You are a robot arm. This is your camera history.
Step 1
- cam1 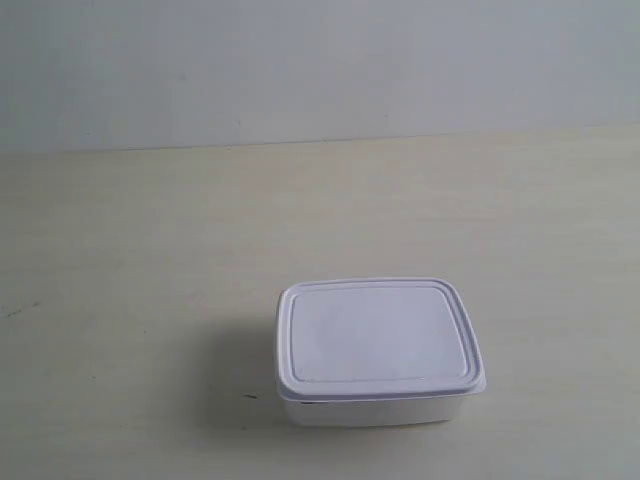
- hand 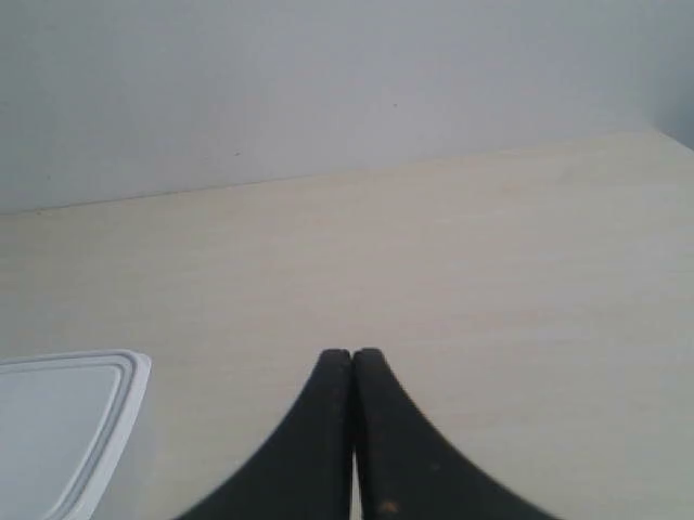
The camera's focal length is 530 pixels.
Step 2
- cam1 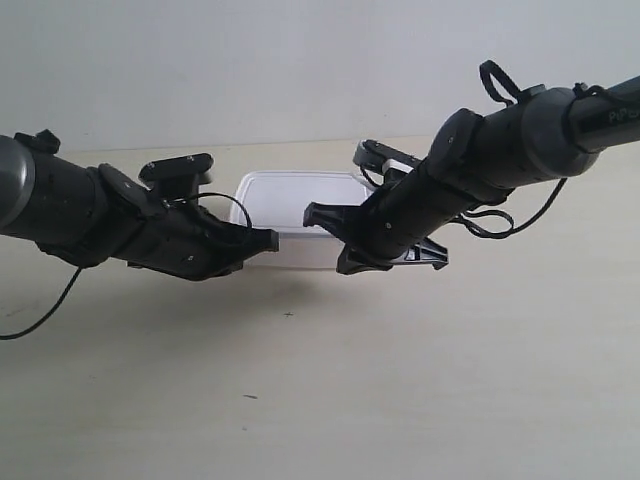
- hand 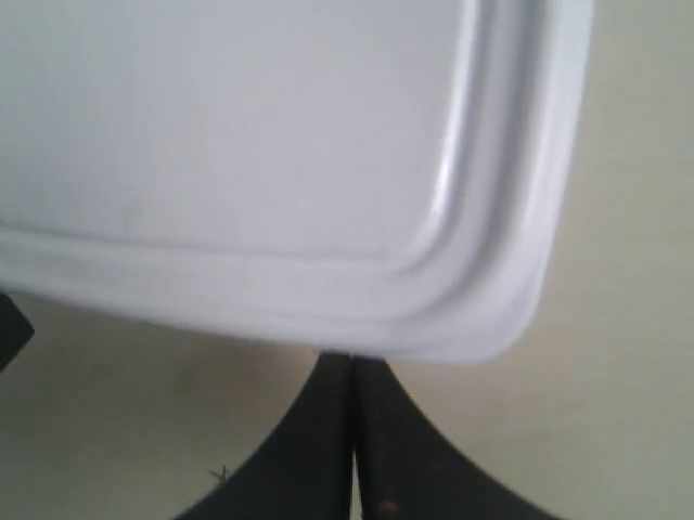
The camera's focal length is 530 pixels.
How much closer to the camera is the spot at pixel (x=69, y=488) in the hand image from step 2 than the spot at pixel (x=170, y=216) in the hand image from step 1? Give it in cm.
41.8 cm.
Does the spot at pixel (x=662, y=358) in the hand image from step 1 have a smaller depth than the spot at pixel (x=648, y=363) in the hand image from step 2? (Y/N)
N.
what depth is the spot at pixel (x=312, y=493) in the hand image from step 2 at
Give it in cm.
6.6 cm.
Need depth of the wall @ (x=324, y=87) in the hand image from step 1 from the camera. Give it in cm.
64.7 cm.
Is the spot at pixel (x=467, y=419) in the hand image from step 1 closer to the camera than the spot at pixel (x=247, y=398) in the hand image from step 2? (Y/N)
N.
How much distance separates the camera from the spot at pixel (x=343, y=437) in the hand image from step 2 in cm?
8.5 cm.
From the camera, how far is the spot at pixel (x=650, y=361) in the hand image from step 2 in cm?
13.0 cm.
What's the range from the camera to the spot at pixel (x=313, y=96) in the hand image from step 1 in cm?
65.2 cm.
